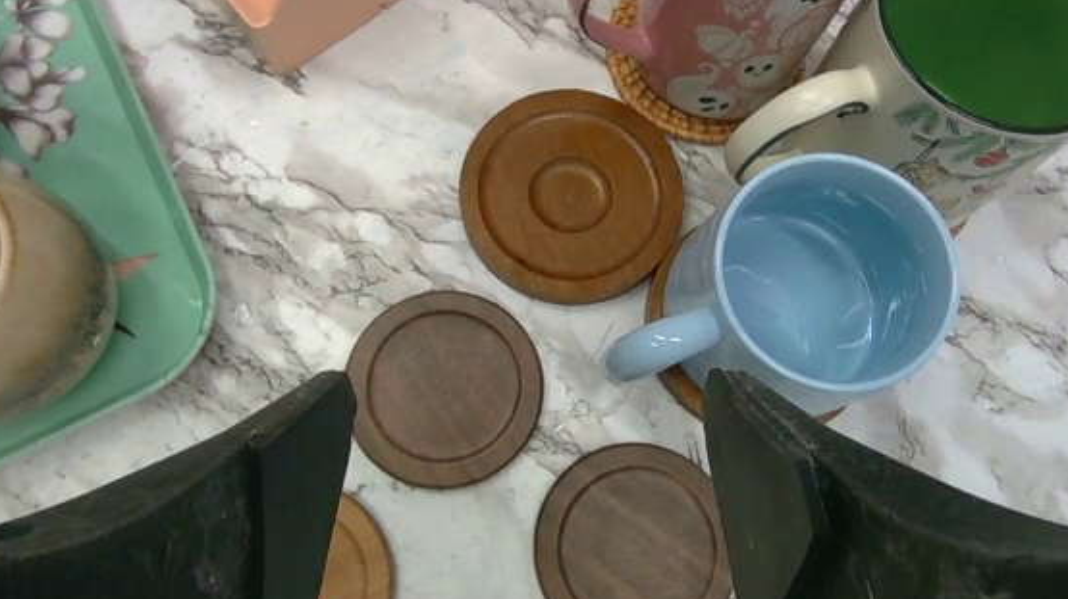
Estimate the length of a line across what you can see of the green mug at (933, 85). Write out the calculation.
True size ≈ 9.1 cm
Edge pixels: (852, 15), (1028, 168)
Size in pixels = sqrt((1028 - 852)^2 + (168 - 15)^2) = 233 px
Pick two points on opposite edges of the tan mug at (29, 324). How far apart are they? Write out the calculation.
True size ≈ 8.6 cm
Edge pixels: (29, 183), (29, 411)
Size in pixels = 411 - 183 = 228 px
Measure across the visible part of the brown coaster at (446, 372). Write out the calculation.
True size ≈ 8.9 cm
Edge pixels: (435, 291), (458, 487)
Size in pixels = sqrt((458 - 435)^2 + (487 - 291)^2) = 197 px
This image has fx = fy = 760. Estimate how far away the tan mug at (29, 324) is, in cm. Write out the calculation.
Distance = focal length * true size / size in pixels = 760 * 8.6 / 228 = 28.7 cm
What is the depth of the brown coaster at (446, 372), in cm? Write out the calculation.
Distance = focal length * true size / size in pixels = 760 * 8.9 / 197 = 34.3 cm
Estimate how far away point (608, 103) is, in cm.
38.2
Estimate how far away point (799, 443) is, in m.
0.101
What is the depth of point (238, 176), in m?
0.369
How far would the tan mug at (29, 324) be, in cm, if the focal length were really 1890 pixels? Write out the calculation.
Distance = focal length * true size / size in pixels = 1890 * 8.6 / 228 = 71.3 cm
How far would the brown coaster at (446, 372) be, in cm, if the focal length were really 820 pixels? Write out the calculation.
Distance = focal length * true size / size in pixels = 820 * 8.9 / 197 = 37.0 cm
